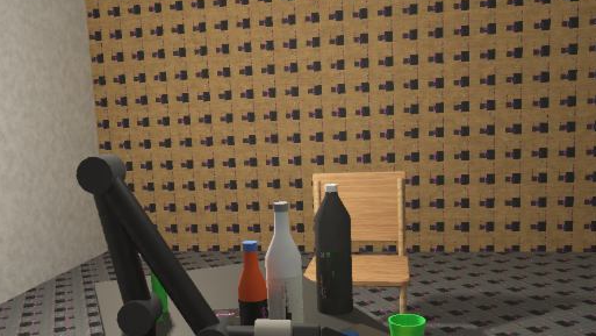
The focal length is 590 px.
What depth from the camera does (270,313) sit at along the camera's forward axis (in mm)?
1225

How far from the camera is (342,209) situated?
4.584 feet

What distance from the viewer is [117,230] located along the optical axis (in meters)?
0.990

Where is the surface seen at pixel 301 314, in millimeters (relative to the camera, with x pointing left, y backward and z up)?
(-7, -1228, -311)

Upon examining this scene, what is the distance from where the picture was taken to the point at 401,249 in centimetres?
270.3

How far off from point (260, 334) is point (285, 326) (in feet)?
0.146

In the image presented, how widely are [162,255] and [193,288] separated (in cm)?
8.0

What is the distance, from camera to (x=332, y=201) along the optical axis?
1397 millimetres

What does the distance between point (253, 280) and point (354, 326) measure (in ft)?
0.939

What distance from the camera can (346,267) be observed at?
1401 millimetres

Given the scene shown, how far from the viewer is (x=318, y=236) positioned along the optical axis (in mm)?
1400

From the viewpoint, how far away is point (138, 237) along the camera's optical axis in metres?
0.982

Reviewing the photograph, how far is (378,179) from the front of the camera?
2.703 m

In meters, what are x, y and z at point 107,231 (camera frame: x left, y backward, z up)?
(0.328, -0.991, -0.111)

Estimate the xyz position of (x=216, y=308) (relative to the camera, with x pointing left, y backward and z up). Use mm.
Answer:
(208, -1477, -362)
